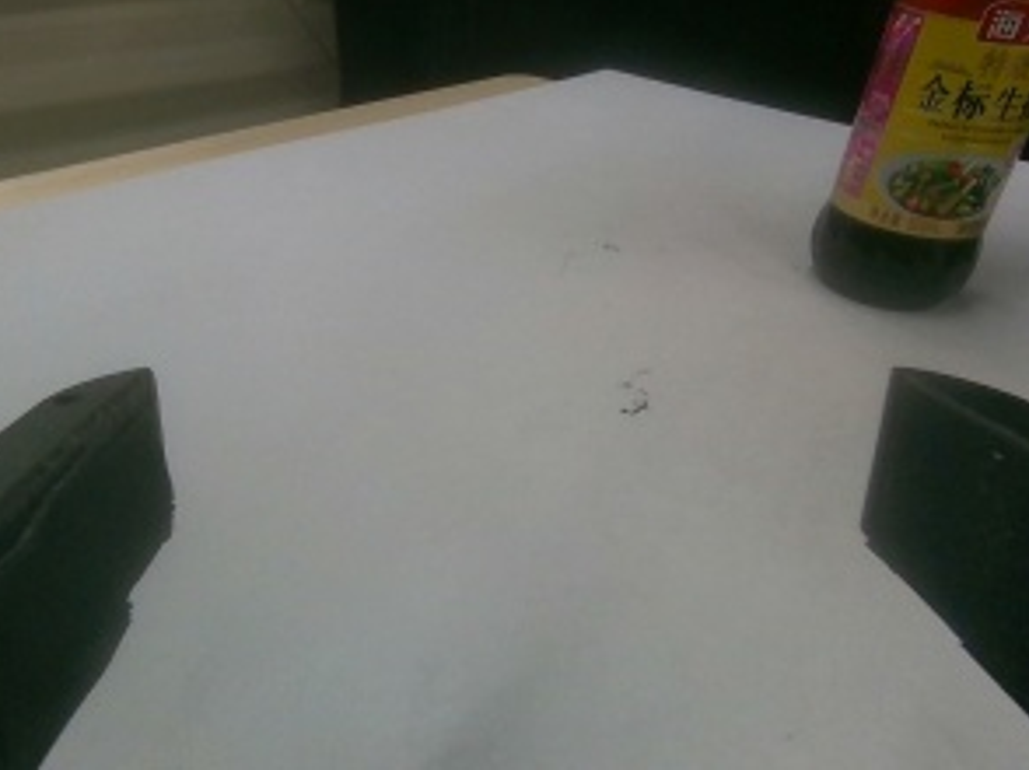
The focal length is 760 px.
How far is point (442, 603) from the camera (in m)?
0.186
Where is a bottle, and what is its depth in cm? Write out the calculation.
Pixel: (943, 124)
Endpoints: (873, 71), (1026, 139)
Size in pixels = √((1026 − 873)² + (139 − 71)²) = 167 px
Physical size ≈ 6.1 cm
Depth = focal length × physical size ÷ size in pixels = 760 × 6.1 ÷ 167 = 27.8 cm
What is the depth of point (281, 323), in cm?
29.4
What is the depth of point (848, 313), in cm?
32.1
